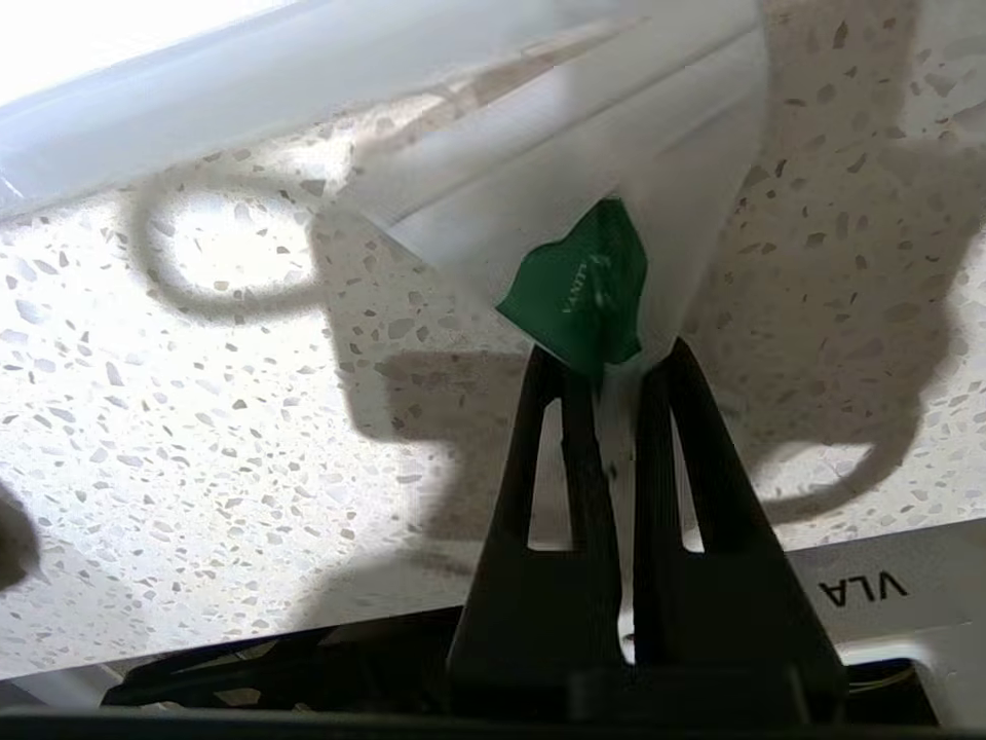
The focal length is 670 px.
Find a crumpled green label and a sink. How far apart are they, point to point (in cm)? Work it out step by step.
Crumpled green label: pixel (579, 287), depth: about 10.9 cm
Sink: pixel (153, 103), depth: about 9.9 cm
Offset in the image plane: about 6.9 cm
Depth offset = 10.9 - 9.9 = 1.0 cm
Straight-line distance = sqrt(offset in the image plane^2 + depth offset^2) = sqrt(6.9^2 + 1.0^2) = 7.0 cm
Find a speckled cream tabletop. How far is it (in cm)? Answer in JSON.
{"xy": [153, 431], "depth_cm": 14.2}
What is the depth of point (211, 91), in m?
0.10
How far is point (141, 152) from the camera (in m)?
0.10
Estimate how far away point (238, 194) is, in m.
0.11
